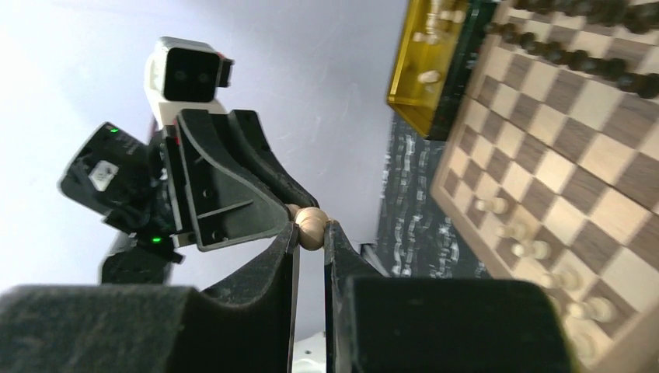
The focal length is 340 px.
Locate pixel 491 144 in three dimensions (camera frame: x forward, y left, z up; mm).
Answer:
(356, -171, 49)

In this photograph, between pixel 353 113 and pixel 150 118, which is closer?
pixel 150 118

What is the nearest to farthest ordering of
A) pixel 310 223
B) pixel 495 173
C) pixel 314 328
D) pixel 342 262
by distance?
1. pixel 342 262
2. pixel 310 223
3. pixel 495 173
4. pixel 314 328

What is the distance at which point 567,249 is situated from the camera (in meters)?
0.266

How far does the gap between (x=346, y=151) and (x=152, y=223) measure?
0.478 m

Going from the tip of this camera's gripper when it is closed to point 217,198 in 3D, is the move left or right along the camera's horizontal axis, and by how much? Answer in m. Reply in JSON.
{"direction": "left", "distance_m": 0.070}

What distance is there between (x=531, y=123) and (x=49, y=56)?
732 millimetres

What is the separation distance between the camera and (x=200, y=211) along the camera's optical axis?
0.750ft

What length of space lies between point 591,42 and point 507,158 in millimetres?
116

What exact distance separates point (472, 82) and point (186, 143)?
0.324 m

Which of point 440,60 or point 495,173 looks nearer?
point 495,173

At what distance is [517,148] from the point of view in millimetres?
321

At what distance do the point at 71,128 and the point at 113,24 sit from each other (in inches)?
7.95

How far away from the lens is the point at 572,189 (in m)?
0.264

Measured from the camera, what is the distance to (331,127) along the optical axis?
2.343 feet

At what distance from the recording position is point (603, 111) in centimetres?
24.2

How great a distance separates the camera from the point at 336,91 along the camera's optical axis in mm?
695

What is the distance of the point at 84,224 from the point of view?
2.165 ft

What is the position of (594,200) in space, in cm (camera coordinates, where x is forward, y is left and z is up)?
(24.6, -19.5, -0.8)

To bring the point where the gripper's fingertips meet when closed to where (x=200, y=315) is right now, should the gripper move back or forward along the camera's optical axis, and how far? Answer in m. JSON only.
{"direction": "back", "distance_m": 0.115}

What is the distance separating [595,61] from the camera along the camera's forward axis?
0.745 feet

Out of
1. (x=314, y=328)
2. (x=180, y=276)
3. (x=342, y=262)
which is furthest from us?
(x=314, y=328)

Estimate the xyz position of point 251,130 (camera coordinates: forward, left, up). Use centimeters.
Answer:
(25.3, 5.9, 4.4)

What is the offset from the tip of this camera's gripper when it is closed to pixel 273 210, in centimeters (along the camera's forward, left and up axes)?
(4.3, 2.4, 0.6)

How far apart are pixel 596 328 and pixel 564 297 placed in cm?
2.9

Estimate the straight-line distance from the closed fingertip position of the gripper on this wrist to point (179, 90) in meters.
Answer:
0.175

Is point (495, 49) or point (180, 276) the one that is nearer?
point (495, 49)
